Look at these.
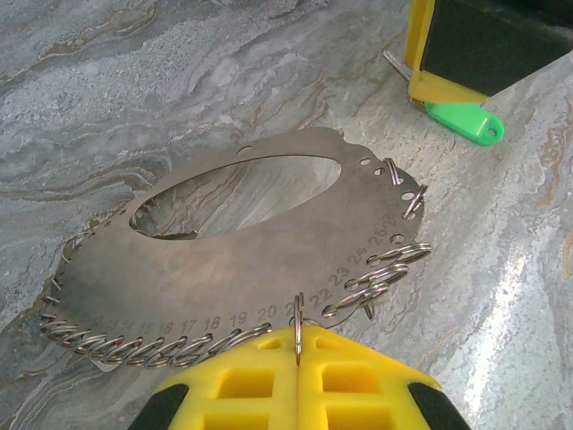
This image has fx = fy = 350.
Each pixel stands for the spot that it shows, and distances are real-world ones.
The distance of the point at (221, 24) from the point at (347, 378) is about 249 mm.
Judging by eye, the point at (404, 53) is 229 mm from the camera.
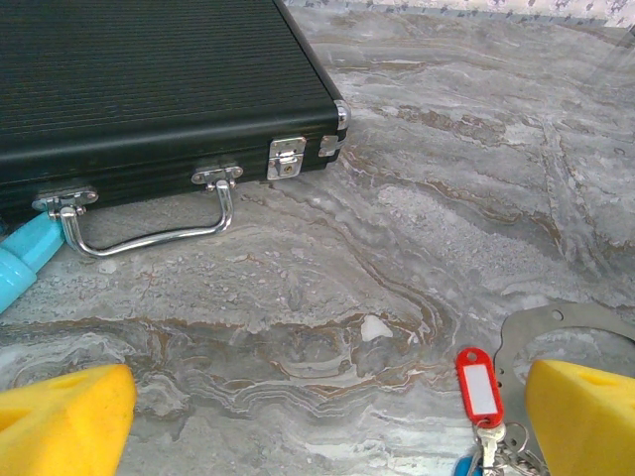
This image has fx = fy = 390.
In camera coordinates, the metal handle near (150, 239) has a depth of 257 mm.
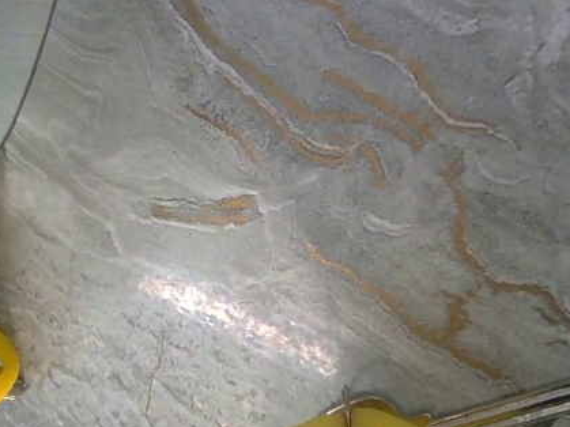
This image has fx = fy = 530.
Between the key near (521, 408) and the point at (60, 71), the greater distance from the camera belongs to the point at (60, 71).
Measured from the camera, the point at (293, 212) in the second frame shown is 304 mm away.
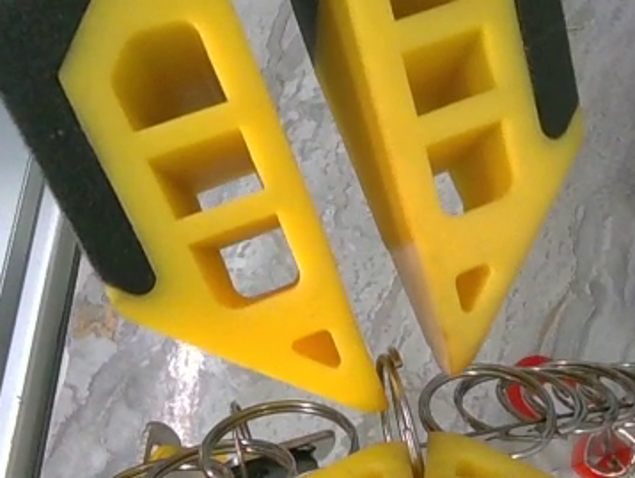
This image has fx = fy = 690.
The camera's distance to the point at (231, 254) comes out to 276 mm.
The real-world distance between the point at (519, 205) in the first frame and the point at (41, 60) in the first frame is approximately 319 mm.
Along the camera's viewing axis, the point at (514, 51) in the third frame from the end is 514 mm out.
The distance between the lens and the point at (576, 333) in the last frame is 242 mm.
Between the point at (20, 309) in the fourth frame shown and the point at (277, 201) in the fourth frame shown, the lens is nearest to the point at (277, 201) in the fourth frame shown.
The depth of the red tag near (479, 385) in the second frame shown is 254 mm.
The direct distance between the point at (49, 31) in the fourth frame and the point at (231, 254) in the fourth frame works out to 203 mm.
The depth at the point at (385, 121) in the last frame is 82 mm.
